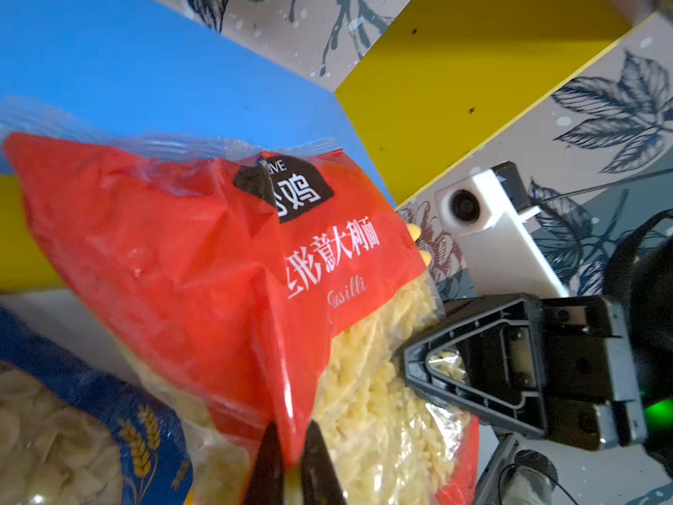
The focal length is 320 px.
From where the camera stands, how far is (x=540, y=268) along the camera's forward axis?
0.688 feet

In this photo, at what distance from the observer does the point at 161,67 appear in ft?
0.79

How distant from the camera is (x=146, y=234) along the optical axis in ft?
0.27

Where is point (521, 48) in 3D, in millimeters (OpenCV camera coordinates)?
(188, -198, 369)

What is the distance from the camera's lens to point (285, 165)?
0.13 meters

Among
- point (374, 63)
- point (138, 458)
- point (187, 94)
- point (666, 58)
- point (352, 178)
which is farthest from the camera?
point (666, 58)

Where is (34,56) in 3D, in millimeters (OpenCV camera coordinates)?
(-173, -105, 162)

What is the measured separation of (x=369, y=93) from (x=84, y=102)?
1.239ft

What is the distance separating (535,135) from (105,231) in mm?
750

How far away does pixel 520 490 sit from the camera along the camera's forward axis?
0.55 m

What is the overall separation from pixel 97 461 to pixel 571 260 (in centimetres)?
72.8

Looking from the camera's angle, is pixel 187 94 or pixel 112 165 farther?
pixel 187 94

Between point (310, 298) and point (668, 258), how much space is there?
23.1cm

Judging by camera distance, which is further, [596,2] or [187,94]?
[596,2]

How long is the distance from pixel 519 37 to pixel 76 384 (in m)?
0.49

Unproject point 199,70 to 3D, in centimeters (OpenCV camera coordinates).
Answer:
(-12.4, -15.3, 27.6)

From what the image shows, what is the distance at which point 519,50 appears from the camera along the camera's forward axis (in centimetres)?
36.9

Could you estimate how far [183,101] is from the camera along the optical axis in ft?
0.79

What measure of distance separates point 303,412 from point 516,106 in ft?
1.29

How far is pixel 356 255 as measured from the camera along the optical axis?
138 millimetres

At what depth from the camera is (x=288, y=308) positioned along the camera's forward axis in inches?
3.81

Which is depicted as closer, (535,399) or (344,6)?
(535,399)

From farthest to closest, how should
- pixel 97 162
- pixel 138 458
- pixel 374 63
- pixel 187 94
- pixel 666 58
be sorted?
pixel 666 58 > pixel 374 63 > pixel 187 94 > pixel 138 458 > pixel 97 162
